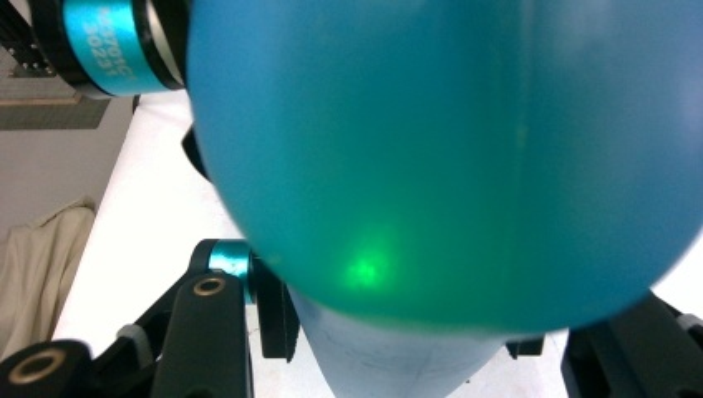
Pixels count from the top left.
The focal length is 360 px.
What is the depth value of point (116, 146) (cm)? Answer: 119.3 centimeters
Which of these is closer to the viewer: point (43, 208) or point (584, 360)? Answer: point (584, 360)
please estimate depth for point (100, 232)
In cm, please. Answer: 25.9 centimeters
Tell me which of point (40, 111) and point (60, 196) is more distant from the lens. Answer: point (40, 111)
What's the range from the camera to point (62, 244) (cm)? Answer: 37.2 centimeters
